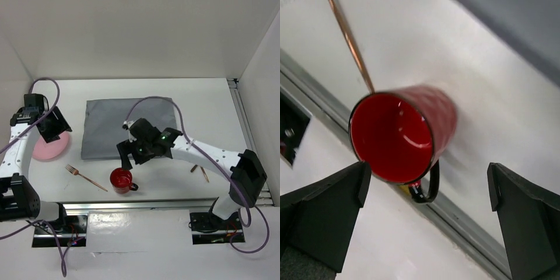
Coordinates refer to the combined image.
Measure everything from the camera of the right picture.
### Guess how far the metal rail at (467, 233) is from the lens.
12.3in

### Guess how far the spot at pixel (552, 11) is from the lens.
7.4in

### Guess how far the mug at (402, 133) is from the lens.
11.4in

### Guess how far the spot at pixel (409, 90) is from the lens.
8.6in

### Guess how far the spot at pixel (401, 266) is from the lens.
14.9in

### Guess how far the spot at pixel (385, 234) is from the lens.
14.5in

